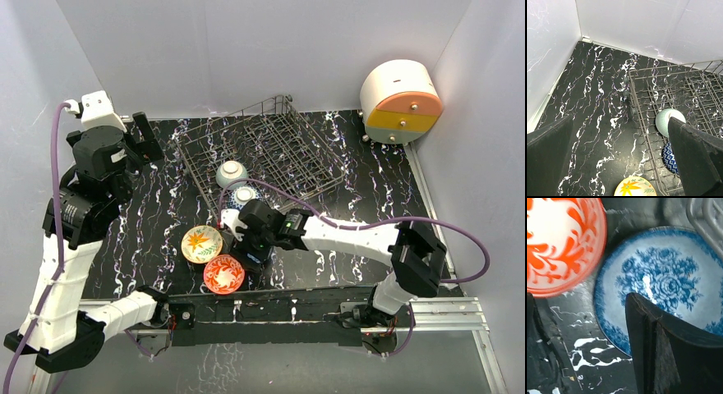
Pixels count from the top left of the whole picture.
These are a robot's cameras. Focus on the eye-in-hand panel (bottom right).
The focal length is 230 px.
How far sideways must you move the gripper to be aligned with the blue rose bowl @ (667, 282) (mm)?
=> right 84
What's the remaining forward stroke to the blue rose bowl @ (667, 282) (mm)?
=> 52
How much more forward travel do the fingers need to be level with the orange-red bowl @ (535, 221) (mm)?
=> 99
